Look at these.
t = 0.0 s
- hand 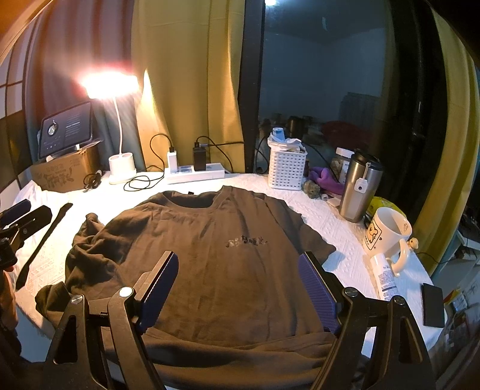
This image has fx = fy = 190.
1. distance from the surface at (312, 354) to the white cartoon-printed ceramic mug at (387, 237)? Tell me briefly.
9.7 inches
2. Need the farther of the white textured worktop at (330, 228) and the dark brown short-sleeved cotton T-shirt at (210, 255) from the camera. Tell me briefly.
The white textured worktop.
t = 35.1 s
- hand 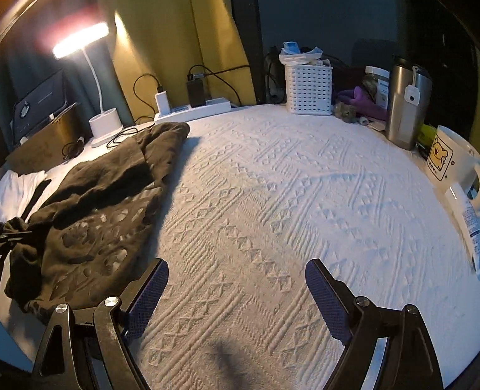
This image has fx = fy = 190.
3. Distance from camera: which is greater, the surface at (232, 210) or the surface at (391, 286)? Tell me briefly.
That would be the surface at (232, 210).
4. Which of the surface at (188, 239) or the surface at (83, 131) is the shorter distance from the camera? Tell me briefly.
That's the surface at (188, 239).
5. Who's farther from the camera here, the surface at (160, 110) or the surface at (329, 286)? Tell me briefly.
The surface at (160, 110).
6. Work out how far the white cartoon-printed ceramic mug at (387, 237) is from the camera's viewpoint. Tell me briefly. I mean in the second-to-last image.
The white cartoon-printed ceramic mug at (387, 237) sits about 10.2 inches away.
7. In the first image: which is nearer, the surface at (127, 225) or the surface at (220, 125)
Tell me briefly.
I'd say the surface at (127, 225).
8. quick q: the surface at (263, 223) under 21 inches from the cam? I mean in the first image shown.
yes
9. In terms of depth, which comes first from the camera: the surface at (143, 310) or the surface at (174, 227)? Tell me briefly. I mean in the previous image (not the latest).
Looks like the surface at (143, 310).
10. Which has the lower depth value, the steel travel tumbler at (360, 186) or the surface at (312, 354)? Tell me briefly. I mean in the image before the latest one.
The surface at (312, 354), it seems.
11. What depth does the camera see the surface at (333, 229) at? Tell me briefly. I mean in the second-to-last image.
Close to 14.9 inches.
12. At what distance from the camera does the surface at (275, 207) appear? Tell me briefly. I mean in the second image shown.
Maybe 7.4 inches.
